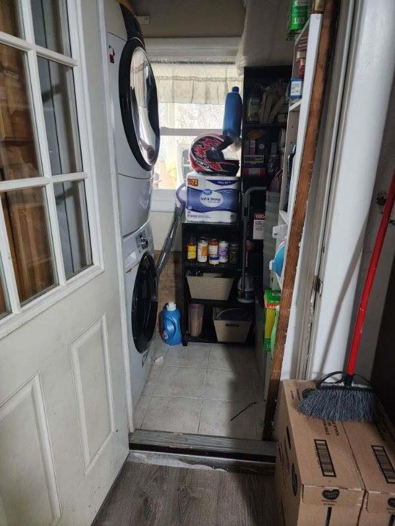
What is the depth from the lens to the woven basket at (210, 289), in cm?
227.9
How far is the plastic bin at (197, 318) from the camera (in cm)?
241.6
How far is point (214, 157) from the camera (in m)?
2.15
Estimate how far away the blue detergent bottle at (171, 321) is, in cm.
240.2
